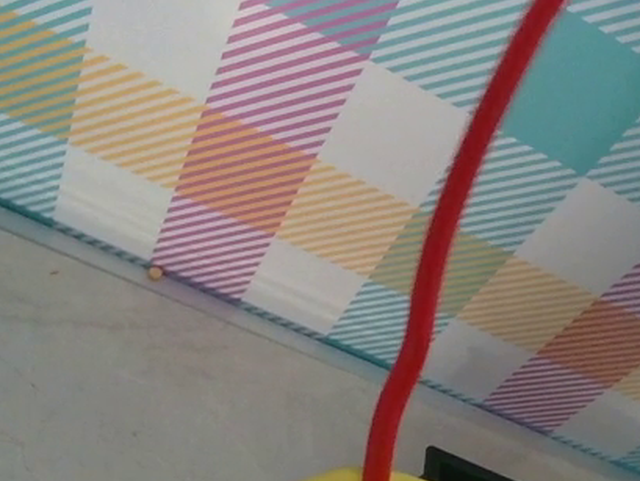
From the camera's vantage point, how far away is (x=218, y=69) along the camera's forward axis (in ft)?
1.418

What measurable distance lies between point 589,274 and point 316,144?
0.796 ft

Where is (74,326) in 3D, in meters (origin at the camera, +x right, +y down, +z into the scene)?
(-0.186, 0.066, 0.477)

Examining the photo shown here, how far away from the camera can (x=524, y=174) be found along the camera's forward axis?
43.8cm

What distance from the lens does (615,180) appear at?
0.427m

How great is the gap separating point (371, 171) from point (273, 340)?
0.182 m

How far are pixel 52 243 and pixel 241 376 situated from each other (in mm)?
195

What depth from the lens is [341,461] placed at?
489mm

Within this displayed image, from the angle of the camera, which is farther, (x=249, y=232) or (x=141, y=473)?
(x=249, y=232)

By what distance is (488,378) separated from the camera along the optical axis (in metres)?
0.583

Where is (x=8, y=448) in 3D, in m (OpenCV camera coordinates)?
(-0.200, 0.134, 0.401)

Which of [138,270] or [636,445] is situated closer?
[138,270]

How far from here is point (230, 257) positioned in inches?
21.32

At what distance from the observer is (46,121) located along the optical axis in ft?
1.590

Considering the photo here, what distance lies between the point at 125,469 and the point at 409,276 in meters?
0.263

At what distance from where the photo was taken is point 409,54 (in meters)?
0.399
